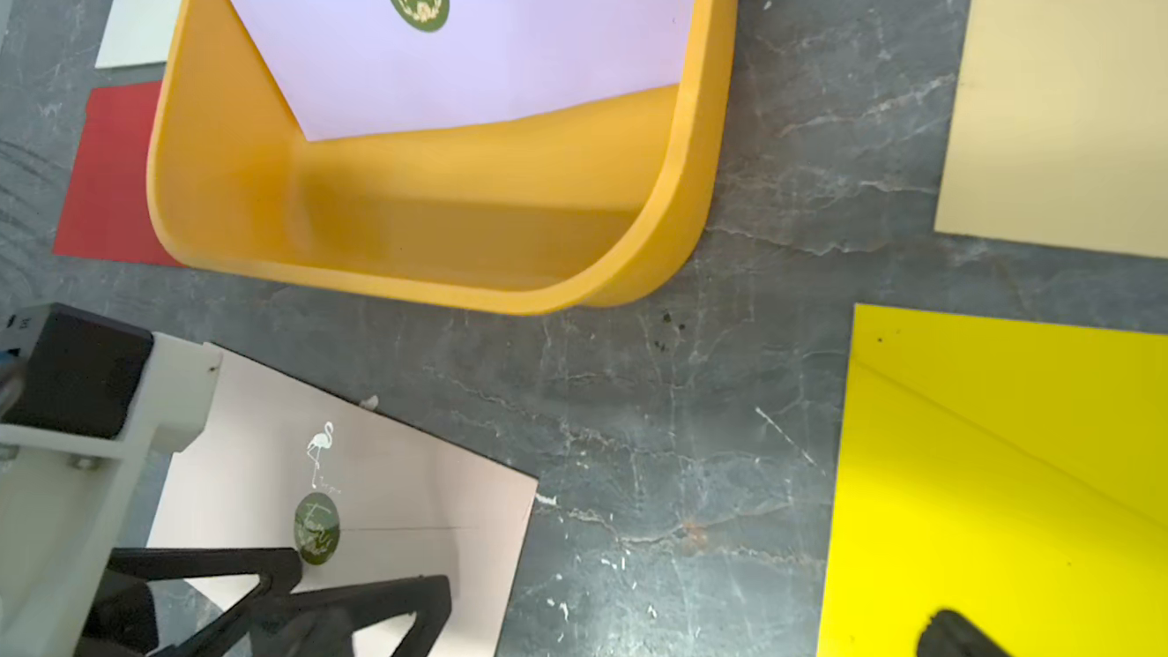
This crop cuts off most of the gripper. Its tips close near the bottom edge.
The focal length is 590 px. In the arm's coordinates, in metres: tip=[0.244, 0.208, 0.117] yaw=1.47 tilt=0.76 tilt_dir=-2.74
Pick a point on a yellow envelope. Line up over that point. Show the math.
Yellow envelope: pixel (1129, 510)
Going straight down, the gripper lands at: (774, 531)
Gap right in the picture ≈ 0.094 m
Gap up in the picture ≈ 0.012 m
Picture right, in the arm's axes = (cos(yaw), sin(yaw)) = (cos(1.47), sin(1.47)) = (0.101, 0.995)
Picture up, in the arm's axes = (-sin(yaw), cos(yaw)) = (-0.995, 0.101)
Move = gap right × picture right + gap up × picture up = 0.094 × (0.101, 0.995) + 0.012 × (-0.995, 0.101) = (-0.002, 0.095) m
New position = tip + move = (0.244, 0.208) + (-0.002, 0.095) = (0.242, 0.303) m
Length of the move = √((-0.002)² + 0.095²) = 0.095 m
Lined up to begin with (within 0.02 m)? 0.095 ≥ 0.02, so no
